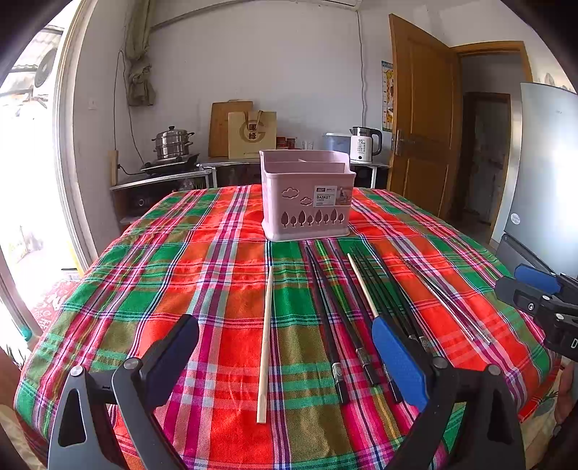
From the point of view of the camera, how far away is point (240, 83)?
1.290 metres

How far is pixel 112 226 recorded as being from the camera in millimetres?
1137

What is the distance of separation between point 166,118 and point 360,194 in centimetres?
160.7

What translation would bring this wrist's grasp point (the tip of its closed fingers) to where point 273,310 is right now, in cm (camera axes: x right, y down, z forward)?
(-1.3, 2.4, 9.4)

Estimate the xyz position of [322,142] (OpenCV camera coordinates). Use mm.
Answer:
(280, -867, 1576)

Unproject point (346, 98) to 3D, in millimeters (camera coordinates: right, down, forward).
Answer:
(477, -1233, 1411)

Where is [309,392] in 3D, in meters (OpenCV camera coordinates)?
(0.018, 0.106, 0.145)

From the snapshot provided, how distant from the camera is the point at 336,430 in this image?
116 mm

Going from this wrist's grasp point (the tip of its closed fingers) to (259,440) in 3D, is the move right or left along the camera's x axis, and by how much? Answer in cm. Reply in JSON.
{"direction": "left", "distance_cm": 1.8}

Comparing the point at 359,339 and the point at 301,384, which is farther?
the point at 359,339

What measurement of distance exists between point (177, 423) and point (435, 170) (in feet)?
6.398

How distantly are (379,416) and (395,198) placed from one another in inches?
25.04

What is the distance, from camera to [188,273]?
10.76 inches

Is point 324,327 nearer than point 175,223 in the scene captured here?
Yes

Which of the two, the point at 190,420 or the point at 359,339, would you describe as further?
the point at 359,339

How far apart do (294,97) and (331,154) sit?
1406 mm

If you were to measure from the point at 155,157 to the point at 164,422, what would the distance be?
6.050ft

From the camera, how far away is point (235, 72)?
123.4 cm

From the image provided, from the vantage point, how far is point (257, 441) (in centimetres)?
10.8

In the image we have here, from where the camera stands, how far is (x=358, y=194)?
619 mm

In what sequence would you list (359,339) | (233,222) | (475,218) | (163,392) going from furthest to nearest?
(475,218)
(233,222)
(359,339)
(163,392)

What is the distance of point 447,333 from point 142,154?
2.008 meters

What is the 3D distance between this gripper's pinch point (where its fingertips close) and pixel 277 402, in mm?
76

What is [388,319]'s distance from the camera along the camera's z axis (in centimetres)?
10.0

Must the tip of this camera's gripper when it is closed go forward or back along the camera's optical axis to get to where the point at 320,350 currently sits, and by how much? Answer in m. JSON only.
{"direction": "forward", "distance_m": 0.051}

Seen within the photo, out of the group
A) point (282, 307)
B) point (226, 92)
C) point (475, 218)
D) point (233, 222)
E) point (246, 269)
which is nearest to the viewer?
point (282, 307)

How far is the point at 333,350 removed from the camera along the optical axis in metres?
0.180
